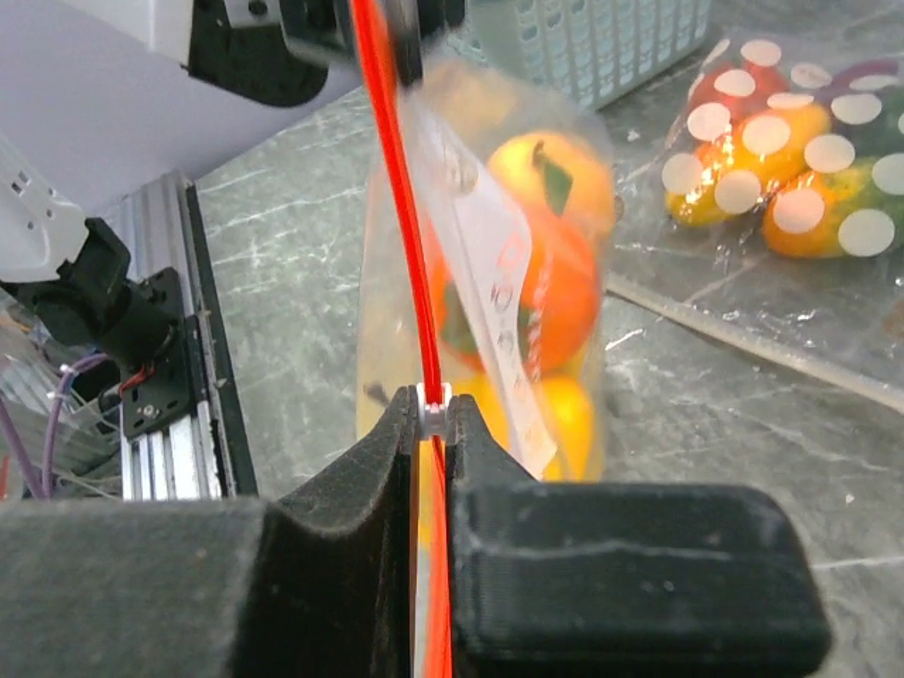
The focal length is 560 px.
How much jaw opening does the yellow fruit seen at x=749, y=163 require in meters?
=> 0.053 m.
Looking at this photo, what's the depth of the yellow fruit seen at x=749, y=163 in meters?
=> 0.383 m.
